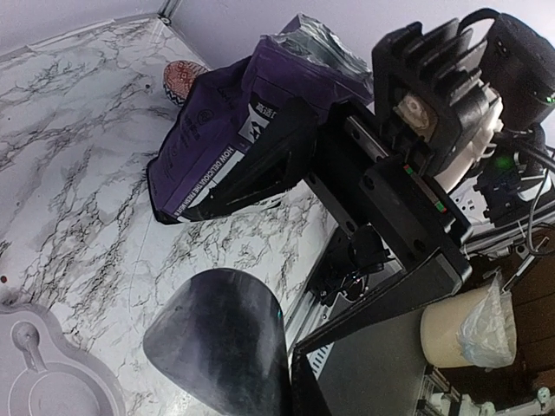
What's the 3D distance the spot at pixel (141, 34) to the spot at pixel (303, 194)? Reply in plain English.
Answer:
The actual distance between the spot at pixel (141, 34) and the spot at pixel (303, 194) is close to 54.3 cm.
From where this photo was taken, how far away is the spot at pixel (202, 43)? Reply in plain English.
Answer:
Relative to the camera, the spot at pixel (202, 43) sits at a depth of 67.4 cm.
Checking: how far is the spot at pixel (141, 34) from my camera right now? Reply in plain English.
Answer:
The spot at pixel (141, 34) lies at roughly 54.0 cm from the camera.
